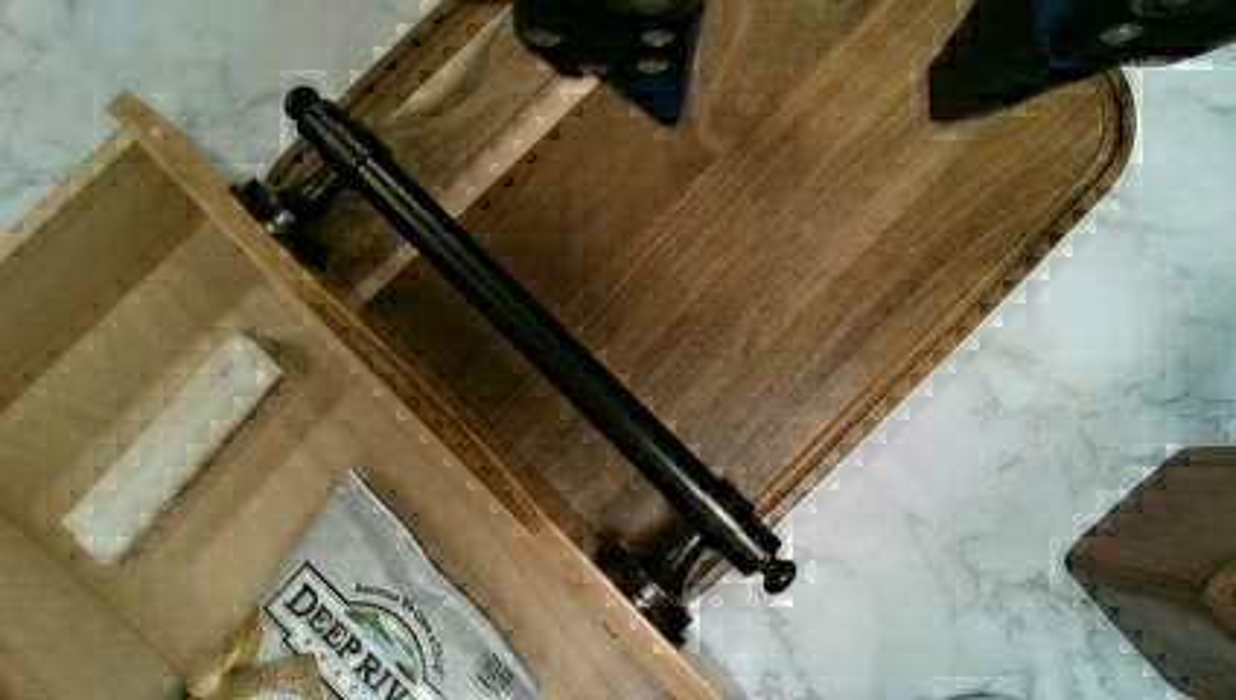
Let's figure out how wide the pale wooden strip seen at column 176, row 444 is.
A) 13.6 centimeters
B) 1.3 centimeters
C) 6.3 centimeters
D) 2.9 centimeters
D
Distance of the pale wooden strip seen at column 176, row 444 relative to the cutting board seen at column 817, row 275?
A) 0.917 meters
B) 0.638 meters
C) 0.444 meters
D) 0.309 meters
D
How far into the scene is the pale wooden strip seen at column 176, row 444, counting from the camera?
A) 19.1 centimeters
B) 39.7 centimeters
B
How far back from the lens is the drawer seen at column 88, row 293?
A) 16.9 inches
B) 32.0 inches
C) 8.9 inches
A
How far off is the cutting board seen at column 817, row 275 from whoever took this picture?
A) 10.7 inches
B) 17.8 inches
B
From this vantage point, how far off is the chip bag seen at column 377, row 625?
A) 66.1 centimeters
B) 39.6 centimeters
B
